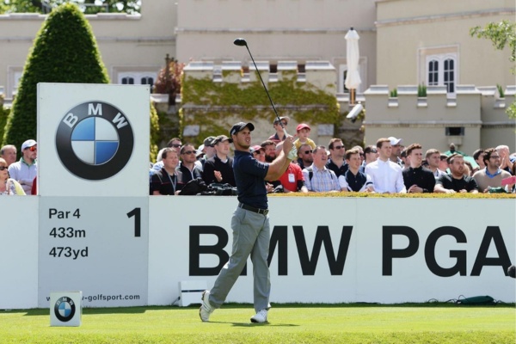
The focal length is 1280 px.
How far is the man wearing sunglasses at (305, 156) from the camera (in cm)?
1898.4
